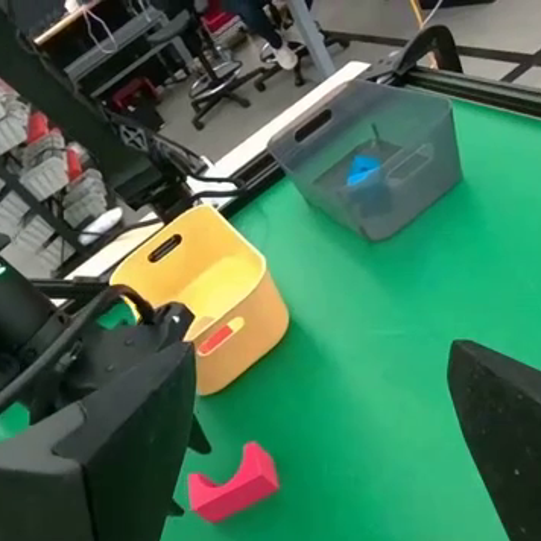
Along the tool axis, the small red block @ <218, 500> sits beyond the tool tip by 0.181 m.
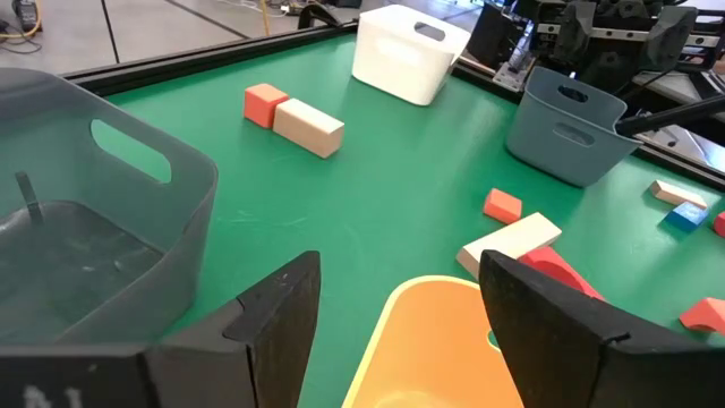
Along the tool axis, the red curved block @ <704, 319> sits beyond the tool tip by 0.151 m.
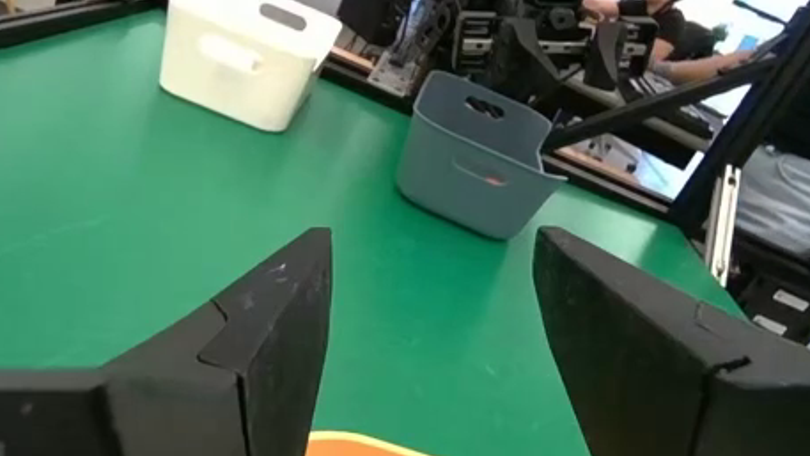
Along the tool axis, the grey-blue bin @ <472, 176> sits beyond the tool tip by 0.359 m.
